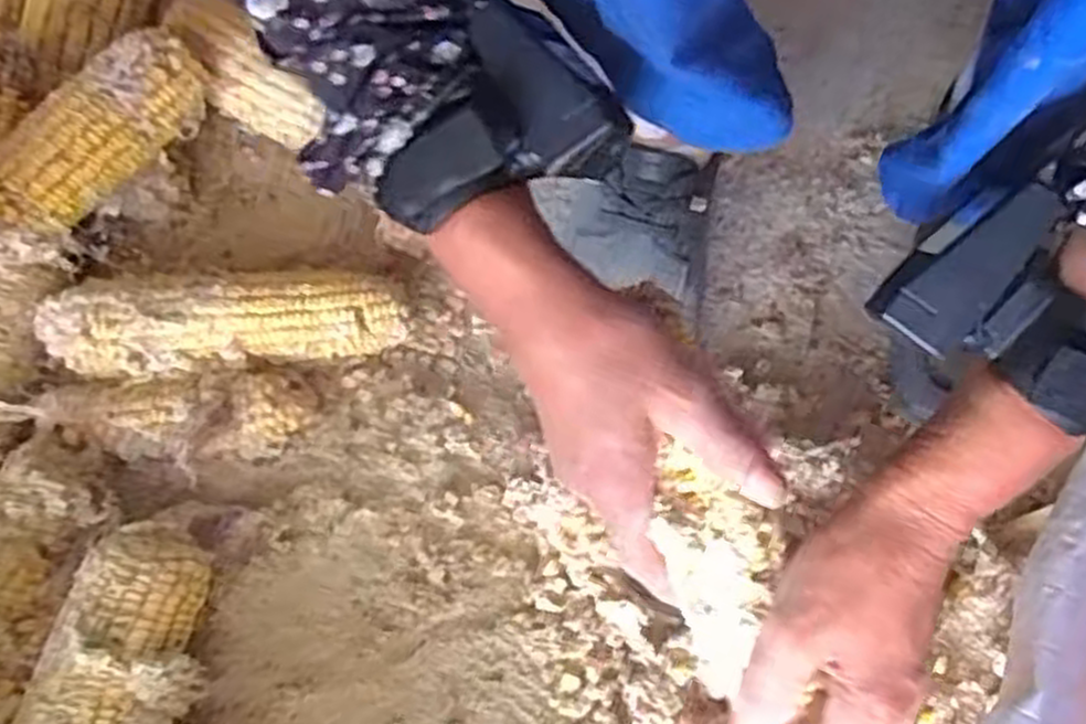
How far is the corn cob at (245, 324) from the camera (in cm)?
51.6
